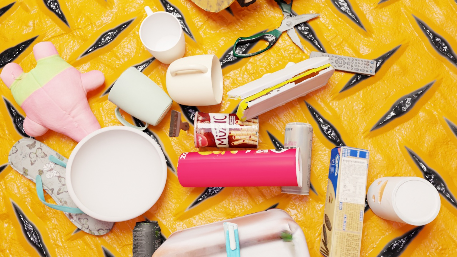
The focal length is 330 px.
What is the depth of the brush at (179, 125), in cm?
60.5
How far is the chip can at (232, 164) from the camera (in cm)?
59.9
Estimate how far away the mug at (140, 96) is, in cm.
65.4
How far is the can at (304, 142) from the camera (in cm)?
63.3
